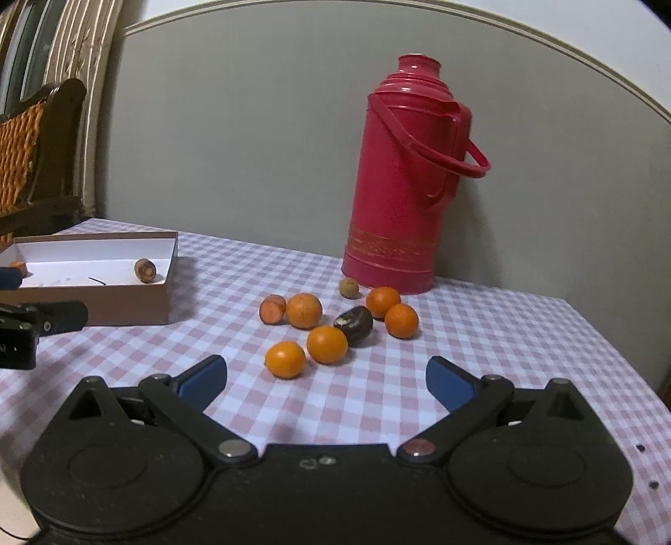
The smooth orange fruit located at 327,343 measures 0.04 meters across.
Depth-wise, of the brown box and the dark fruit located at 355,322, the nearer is the dark fruit.
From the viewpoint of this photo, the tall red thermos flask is 0.33 meters away.
